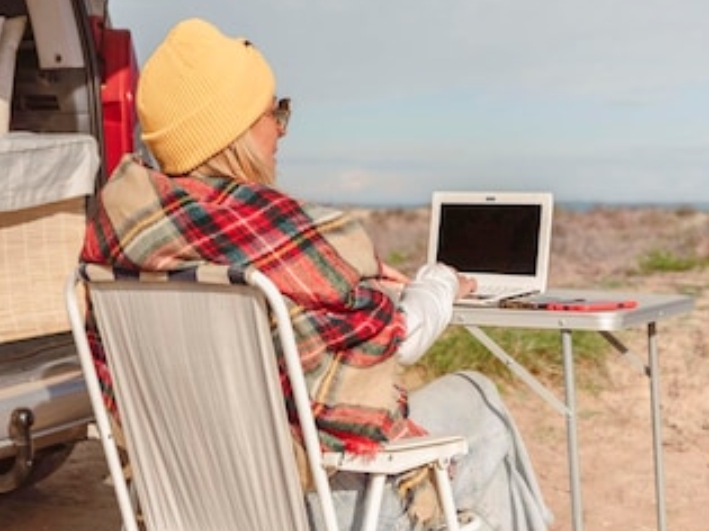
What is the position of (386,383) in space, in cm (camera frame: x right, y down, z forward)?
(6, 21, 264)

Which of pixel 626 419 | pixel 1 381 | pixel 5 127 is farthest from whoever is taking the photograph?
pixel 626 419

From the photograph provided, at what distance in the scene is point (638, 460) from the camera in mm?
5324

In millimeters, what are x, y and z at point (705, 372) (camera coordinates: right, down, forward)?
(1518, 463, 6521)

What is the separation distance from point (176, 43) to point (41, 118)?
183cm

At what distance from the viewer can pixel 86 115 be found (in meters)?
4.23

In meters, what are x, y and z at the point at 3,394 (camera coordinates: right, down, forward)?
(-0.85, 0.31, 3.56)

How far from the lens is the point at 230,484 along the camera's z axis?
8.73 ft

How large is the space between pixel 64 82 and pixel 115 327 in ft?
5.94

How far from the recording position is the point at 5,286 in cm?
385

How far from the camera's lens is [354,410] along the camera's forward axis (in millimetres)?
2602

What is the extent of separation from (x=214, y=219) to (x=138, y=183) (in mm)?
182

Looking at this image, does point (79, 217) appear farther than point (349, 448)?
Yes

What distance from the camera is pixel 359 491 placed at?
2.77 meters

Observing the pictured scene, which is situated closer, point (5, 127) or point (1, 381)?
point (1, 381)

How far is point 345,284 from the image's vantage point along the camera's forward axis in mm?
2558

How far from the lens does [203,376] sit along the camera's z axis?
259cm

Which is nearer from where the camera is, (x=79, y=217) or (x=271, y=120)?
(x=271, y=120)

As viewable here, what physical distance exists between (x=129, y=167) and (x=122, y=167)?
0.02 metres

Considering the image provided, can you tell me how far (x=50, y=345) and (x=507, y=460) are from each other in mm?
1399

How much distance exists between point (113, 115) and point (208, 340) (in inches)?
70.7

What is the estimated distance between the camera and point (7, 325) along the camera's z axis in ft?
12.6

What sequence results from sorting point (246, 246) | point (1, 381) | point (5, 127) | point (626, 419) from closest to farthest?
point (246, 246) < point (1, 381) < point (5, 127) < point (626, 419)
